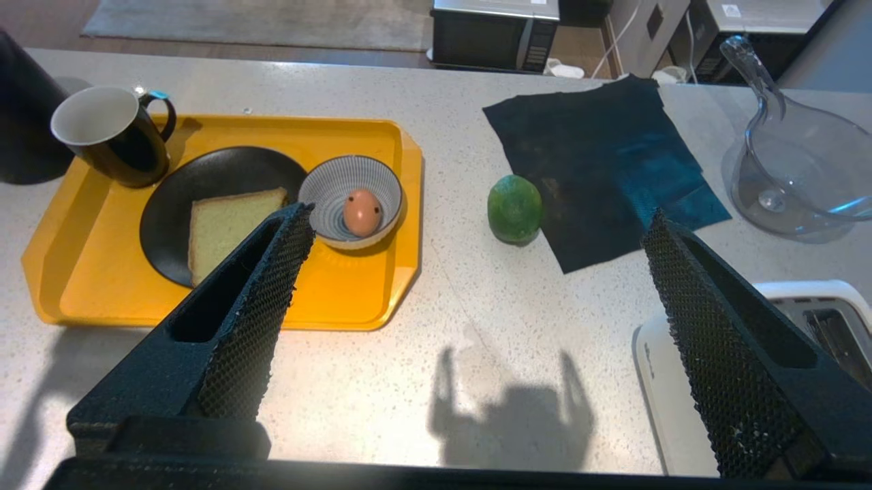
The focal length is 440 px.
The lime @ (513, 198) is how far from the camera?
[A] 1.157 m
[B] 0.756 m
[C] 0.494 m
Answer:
[C] 0.494 m
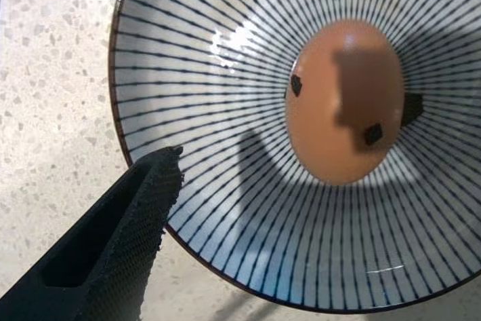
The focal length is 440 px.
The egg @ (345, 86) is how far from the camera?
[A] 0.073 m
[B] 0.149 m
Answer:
[B] 0.149 m
